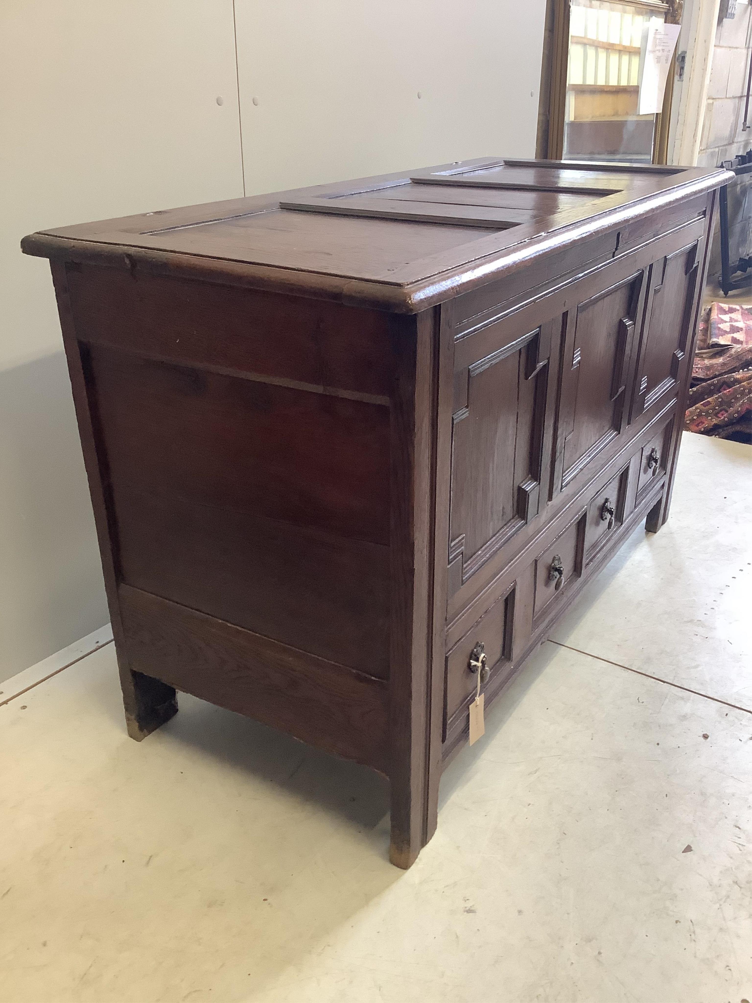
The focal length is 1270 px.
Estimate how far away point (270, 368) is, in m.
1.729
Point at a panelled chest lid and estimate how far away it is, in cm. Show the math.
Pixel: (387, 228)
Edges: (26, 253), (728, 178)
Apparent span = √((728 − 26)² + (253 − 178)²) = 706 px
Real span ≈ 107.8 cm
Distance = focal length × real span ÷ apparent span = 1270 × 107.8 ÷ 706 = 193.9 cm
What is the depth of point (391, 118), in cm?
287.5
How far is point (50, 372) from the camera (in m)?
2.251
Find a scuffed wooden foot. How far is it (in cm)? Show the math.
Pixel: (147, 704)
Edges: (140, 740), (149, 676)
Apparent span = √((149 − 140)² + (740 − 676)²) = 65 px
Real span ≈ 11.2 cm
Distance = focal length × real span ÷ apparent span = 1270 × 11.2 ÷ 65 = 218.8 cm
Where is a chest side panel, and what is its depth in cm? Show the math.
Pixel: (246, 458)
Edges: (140, 278), (372, 675)
Apparent span = √((372 − 140)² + (675 − 278)²) = 460 px
Real span ≈ 66.0 cm
Distance = focal length × real span ÷ apparent span = 1270 × 66.0 ÷ 460 = 182.2 cm
